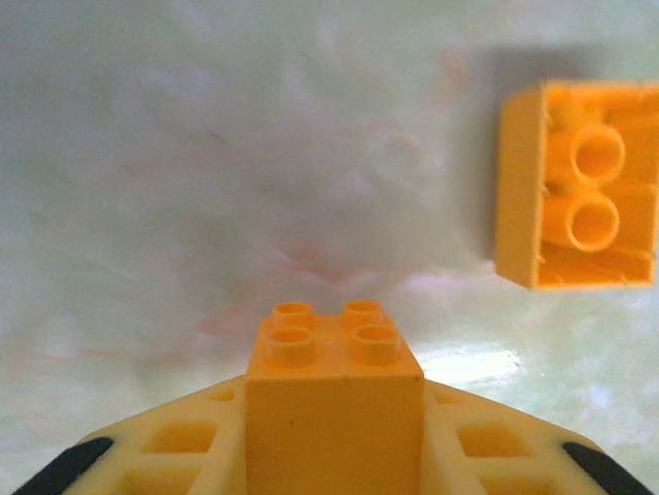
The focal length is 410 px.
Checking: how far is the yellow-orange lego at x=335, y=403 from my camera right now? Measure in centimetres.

7.1

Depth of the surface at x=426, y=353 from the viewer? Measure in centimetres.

12.2

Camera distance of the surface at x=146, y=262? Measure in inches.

4.4

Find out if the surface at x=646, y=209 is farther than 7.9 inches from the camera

No

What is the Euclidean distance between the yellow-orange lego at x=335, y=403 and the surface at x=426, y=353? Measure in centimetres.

5.8

